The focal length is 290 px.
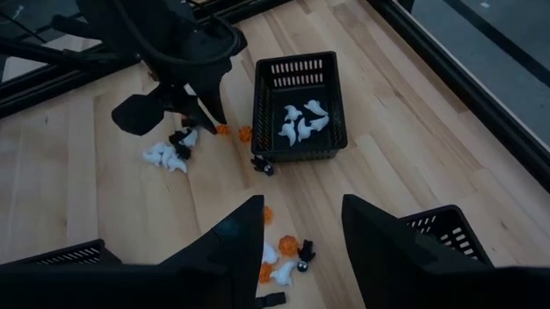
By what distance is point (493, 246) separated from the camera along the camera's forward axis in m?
0.295

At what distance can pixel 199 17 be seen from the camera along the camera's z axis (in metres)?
0.555

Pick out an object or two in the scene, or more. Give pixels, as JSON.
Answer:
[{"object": "black mesh basket", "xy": [331, 108]}]

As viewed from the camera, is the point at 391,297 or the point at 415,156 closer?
the point at 391,297

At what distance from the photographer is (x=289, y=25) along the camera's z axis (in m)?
0.518

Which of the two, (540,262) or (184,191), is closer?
(540,262)

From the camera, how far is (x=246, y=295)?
74mm

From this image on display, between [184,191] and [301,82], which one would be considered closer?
[184,191]

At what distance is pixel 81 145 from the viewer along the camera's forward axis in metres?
0.466

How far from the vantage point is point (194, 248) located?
6.5cm

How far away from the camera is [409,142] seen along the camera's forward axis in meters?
0.368

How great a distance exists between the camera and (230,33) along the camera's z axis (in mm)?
305

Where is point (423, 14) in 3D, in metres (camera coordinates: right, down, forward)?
(0.895, -0.847, 1.707)

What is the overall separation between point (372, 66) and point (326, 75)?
86mm

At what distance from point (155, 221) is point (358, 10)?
18.87 inches

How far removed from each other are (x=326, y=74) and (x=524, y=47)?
1.657 metres

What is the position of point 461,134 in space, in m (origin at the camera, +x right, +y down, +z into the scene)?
(0.239, -0.025, 0.360)

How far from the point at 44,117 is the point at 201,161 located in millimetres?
336
